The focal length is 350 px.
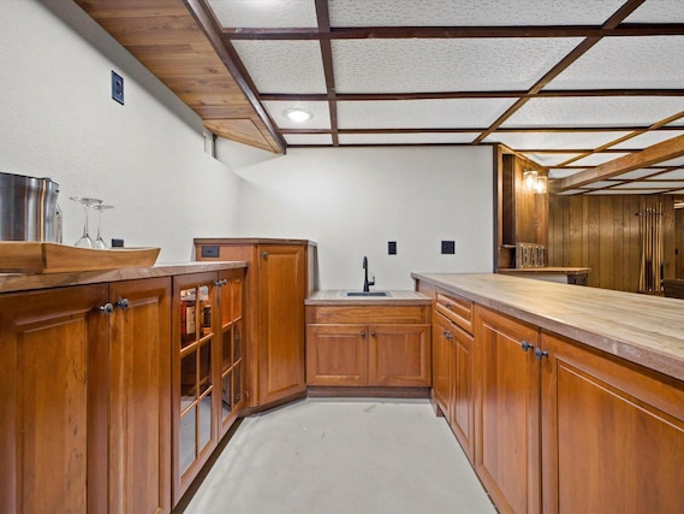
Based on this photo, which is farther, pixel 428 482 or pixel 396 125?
pixel 396 125

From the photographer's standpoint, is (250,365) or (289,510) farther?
(250,365)

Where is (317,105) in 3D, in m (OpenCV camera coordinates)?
(-0.17, -1.06, 2.45)

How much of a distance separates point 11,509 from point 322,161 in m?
2.95

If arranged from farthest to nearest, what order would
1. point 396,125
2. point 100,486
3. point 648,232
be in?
1. point 648,232
2. point 396,125
3. point 100,486

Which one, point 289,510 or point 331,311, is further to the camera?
point 331,311

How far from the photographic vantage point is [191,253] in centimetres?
231

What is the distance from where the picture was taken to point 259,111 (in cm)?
240

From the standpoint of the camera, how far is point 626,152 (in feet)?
11.5

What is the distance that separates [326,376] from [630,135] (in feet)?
10.5

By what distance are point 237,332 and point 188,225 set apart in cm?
77

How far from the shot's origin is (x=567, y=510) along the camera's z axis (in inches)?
37.3

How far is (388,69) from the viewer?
2.01 metres

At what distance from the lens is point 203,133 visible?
8.79ft

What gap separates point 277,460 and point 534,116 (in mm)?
2869

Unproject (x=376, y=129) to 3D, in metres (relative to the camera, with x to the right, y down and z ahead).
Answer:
(0.28, -1.04, 2.88)

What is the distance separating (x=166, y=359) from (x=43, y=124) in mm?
921

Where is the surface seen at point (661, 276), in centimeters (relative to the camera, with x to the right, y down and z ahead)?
(563, 34, 627)

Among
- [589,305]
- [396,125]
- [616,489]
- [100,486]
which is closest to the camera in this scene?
[616,489]

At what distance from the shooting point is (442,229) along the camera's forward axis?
3.25 metres

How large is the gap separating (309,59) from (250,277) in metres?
1.31

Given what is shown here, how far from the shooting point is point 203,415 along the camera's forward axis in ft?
5.50

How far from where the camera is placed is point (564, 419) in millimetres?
960
